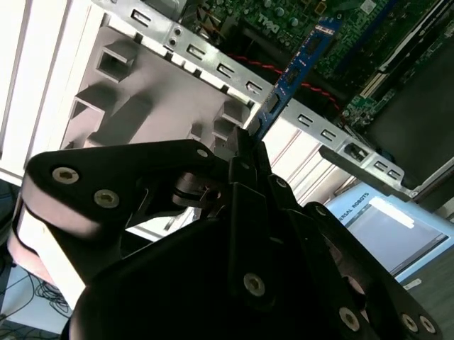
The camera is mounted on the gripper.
If the ram at <298, 67> were dragged vertically to the bottom of the photo, would the bottom-left quarter contain it? no
Would the ram at <298, 67> be right of centre in a horizontally flipped copy of this image? no
